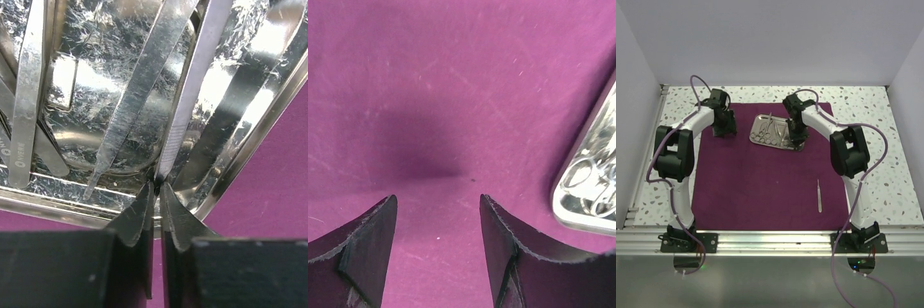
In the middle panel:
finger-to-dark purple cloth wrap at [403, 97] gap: 6.1 cm
